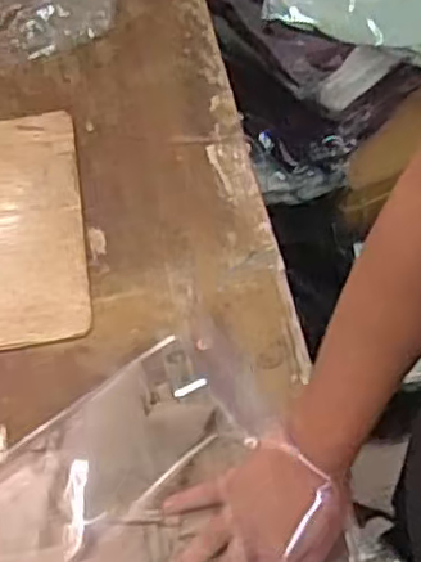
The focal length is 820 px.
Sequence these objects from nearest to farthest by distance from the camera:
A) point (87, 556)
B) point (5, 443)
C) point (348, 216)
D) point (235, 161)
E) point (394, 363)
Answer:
point (394, 363), point (87, 556), point (5, 443), point (235, 161), point (348, 216)

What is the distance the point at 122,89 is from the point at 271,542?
47.1 cm

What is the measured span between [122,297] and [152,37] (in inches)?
12.07

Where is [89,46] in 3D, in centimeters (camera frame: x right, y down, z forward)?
(-13.2, -25.4, 87.2)

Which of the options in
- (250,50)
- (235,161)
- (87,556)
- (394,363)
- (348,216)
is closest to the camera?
(394,363)

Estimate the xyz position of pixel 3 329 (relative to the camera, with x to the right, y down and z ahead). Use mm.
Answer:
(-186, 43, 738)

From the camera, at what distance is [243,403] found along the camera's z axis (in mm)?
705

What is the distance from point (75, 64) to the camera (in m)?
0.863

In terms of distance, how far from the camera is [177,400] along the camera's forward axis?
0.692 meters

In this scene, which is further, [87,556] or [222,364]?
[222,364]

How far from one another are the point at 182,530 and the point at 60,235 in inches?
11.62

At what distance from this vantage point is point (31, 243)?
776 millimetres

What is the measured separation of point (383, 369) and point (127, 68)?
0.467 meters

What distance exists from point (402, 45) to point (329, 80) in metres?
0.123

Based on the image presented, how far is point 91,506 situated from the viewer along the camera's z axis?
2.097ft

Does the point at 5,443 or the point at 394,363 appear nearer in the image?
the point at 394,363

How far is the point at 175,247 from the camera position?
0.774 m

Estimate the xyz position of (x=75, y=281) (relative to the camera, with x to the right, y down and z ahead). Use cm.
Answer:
(-12.6, -0.1, 76.1)

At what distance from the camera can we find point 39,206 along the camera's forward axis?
0.791 metres

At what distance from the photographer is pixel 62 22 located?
0.873 meters

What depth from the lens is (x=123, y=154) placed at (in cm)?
81.8

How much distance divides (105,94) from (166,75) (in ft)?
0.220

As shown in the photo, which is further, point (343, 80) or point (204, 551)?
point (343, 80)
